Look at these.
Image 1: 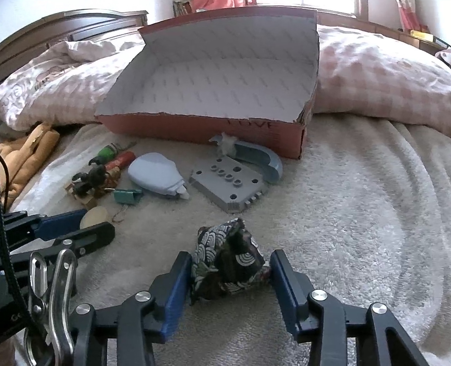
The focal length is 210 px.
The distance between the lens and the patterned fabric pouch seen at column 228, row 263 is 94 millimeters.
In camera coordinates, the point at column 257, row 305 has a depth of 100 millimeters.
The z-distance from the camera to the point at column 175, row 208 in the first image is 163 millimeters.
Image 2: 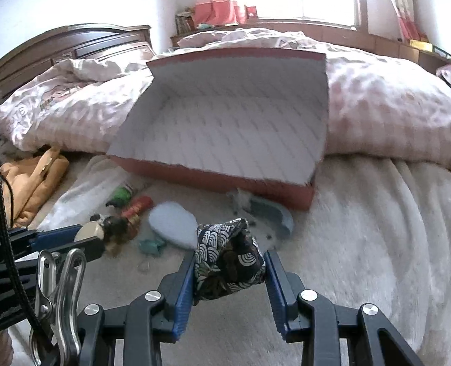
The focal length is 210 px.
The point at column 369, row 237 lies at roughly 164 millimeters from the camera.
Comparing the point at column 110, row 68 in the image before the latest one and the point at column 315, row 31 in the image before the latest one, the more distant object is the point at column 110, row 68 in the image before the latest one.
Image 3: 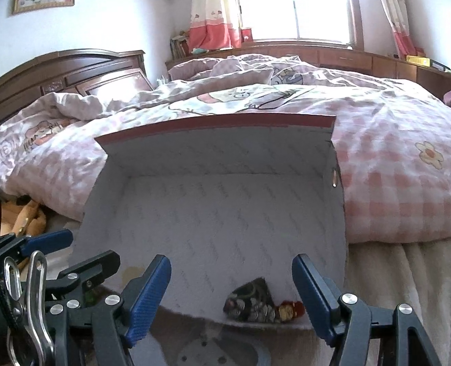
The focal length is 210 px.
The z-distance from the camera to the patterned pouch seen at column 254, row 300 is 140 millimeters.
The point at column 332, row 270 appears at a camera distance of 153 millimeters.
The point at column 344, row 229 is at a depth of 137 millimeters.
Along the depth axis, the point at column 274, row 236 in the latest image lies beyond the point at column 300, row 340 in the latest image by 65 millimeters.
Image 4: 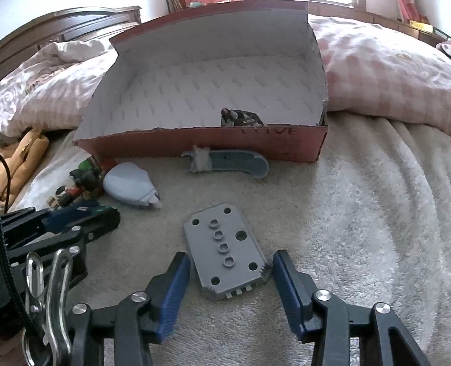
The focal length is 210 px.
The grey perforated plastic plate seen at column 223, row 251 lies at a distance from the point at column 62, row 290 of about 96 millimeters.
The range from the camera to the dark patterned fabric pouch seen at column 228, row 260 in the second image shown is 93 millimeters.
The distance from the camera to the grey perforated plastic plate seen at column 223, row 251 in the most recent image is 121 millimeters.
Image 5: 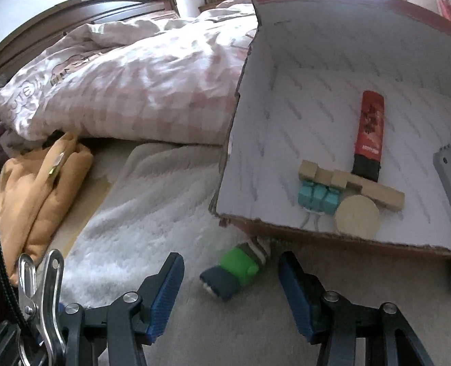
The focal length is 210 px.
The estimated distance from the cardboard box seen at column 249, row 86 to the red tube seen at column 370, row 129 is 91 millimeters.
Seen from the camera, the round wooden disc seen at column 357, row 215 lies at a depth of 107 millimeters.
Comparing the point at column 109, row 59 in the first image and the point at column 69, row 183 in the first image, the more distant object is the point at column 109, row 59 in the first image.
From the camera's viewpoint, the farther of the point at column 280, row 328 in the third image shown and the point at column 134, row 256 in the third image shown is the point at column 134, row 256 in the third image shown.
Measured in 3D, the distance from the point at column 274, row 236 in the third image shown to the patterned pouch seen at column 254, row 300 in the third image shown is 74 millimeters.
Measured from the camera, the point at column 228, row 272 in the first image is 94 millimeters away.
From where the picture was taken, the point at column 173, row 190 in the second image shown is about 260 millimeters away.
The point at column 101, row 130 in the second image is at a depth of 357 millimeters.
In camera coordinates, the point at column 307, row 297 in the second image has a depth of 69 millimeters.
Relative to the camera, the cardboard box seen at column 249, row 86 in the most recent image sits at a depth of 131 millimeters.
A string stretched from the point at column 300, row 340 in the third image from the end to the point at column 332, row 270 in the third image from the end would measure 68 millimeters.
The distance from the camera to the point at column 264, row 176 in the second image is 237 millimeters.
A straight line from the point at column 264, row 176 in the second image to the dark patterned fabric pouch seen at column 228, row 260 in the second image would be 157 millimeters long.
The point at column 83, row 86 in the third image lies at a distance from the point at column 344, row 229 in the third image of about 1596 millimeters.
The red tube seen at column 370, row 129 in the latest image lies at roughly 120 millimeters from the camera.
